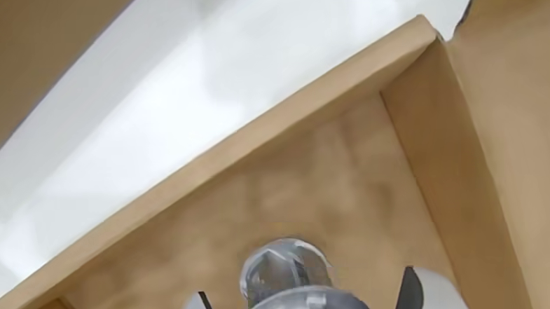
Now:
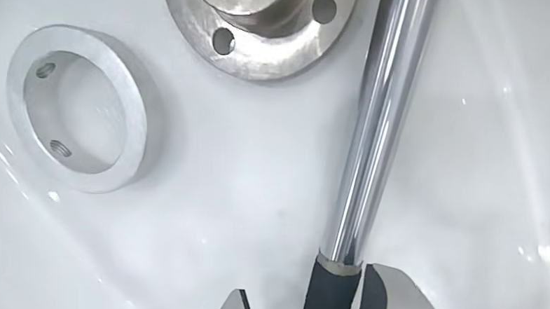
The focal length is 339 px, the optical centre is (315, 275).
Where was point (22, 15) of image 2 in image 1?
out of view
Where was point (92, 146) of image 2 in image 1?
out of view
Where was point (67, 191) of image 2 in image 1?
out of view
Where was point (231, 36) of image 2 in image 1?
out of view
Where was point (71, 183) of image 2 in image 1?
out of view
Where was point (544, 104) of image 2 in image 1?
out of view
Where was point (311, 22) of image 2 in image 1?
out of view
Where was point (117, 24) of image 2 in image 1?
out of view
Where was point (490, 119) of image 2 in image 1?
out of view
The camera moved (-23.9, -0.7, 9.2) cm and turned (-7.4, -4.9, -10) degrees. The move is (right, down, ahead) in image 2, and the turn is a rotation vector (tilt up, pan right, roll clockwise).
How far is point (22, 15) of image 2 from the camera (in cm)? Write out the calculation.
Match in image 1: out of view, so can't triangulate
Estimated depth ≈ 11.0 cm
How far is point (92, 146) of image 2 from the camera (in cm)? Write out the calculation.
Match in image 1: out of view, so can't triangulate
Estimated depth ≈ 13.1 cm
